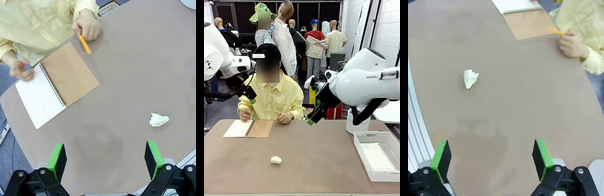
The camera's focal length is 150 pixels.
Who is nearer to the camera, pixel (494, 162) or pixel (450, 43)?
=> pixel (494, 162)
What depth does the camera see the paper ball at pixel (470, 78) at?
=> 41.7 cm
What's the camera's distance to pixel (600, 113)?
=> 50.5 cm
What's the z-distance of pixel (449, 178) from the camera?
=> 35.2 cm
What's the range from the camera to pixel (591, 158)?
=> 45.3 cm
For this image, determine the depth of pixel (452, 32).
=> 45.9 cm
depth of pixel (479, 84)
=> 43.3 cm
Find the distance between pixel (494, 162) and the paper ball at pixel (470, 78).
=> 24.9 cm
